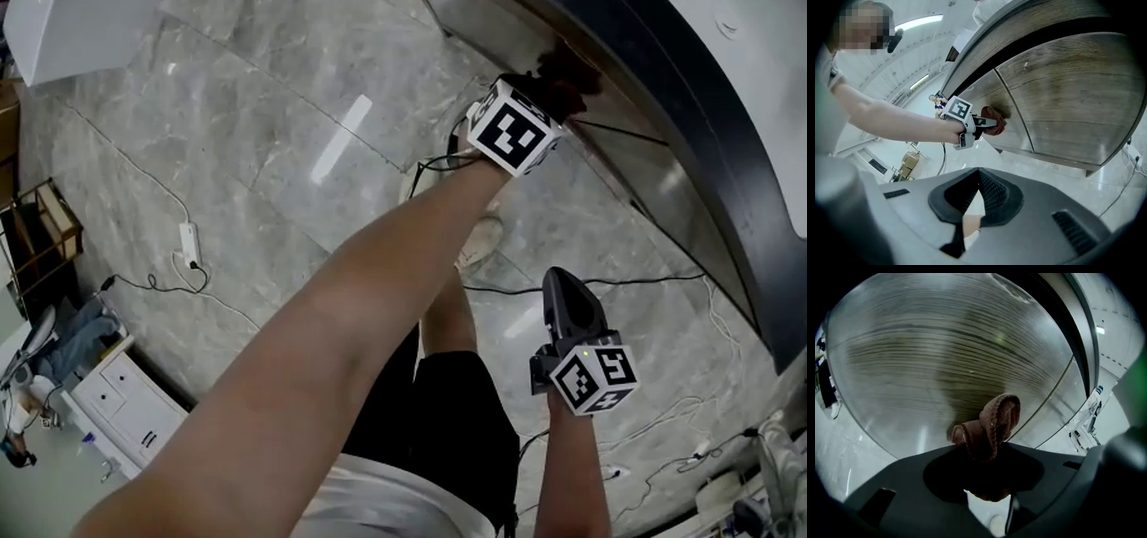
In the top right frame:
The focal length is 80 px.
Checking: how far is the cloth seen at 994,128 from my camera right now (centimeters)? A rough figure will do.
Roughly 29 cm.
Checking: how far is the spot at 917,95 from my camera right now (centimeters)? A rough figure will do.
Roughly 356 cm.
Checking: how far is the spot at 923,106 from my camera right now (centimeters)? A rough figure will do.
Roughly 378 cm.
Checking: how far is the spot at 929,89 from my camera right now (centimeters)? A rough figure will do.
Roughly 384 cm.
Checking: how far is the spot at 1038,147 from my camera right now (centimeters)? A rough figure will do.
Roughly 32 cm.
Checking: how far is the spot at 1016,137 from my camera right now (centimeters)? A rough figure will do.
Roughly 38 cm.
